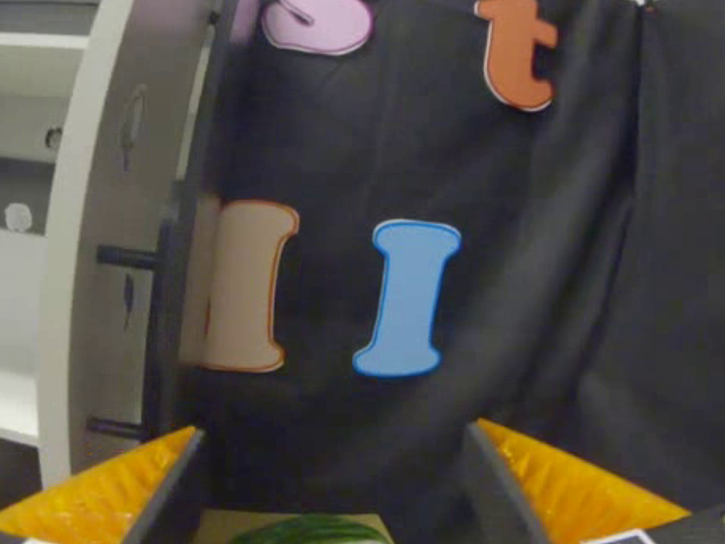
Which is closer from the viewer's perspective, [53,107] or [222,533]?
[53,107]

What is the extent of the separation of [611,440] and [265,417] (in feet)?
2.21

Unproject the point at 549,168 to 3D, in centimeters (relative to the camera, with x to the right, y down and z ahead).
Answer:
(36.7, -21.9, 92.2)

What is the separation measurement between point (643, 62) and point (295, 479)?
124.3 centimetres

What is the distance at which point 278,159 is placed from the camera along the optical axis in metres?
0.79

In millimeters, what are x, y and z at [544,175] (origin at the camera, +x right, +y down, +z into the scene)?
(356, -205, 923)

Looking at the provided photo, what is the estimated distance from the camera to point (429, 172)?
2.837ft

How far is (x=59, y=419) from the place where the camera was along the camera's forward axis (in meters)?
0.19

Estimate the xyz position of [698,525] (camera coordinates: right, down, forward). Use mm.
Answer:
(67, 59, 72)

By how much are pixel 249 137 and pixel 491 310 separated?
0.56m

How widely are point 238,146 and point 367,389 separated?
0.54 metres

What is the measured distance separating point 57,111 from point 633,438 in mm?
1193

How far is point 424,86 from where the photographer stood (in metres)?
0.83

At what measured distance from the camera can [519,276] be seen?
3.079 feet

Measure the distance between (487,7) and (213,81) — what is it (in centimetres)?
69.2

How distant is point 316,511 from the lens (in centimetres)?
92.2

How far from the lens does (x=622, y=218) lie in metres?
0.96

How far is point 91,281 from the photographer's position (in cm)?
20.8

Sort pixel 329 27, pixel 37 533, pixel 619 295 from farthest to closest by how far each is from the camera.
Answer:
pixel 619 295 → pixel 329 27 → pixel 37 533

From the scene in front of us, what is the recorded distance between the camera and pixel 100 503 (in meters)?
0.10

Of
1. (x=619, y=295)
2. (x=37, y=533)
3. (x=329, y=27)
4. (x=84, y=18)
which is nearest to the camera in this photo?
(x=37, y=533)

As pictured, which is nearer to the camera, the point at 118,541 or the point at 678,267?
the point at 118,541

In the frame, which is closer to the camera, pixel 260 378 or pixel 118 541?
pixel 118 541
